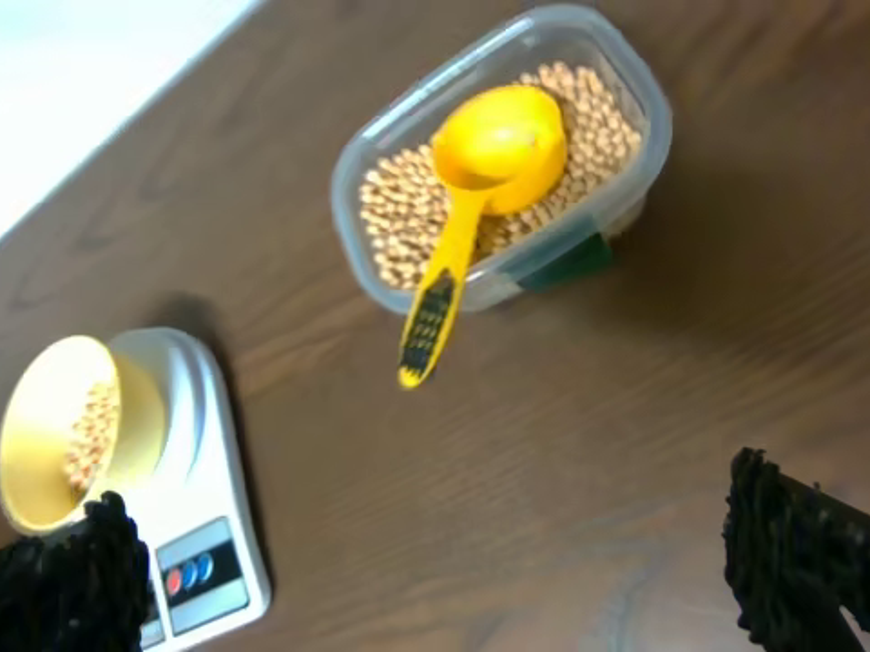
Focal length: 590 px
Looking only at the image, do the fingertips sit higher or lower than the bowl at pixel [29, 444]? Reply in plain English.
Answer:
The fingertips are lower in the image.
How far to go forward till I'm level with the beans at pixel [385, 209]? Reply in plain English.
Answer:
Around 9.4 in to go.
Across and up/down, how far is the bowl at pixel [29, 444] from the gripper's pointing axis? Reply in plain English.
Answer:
In the gripper frame, pointing the fingers straight at the bowl at pixel [29, 444] calls for a shift of 10.3 in left and 6.6 in down.
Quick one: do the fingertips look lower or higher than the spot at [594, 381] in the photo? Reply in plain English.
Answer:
The fingertips are lower in the photo.
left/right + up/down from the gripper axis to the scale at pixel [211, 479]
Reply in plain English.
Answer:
Move the gripper 5.1 in left and 6.8 in down.
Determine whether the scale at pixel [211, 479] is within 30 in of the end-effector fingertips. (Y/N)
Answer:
Y
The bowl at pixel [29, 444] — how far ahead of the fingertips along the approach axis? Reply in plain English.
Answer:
Around 9.9 in to go.
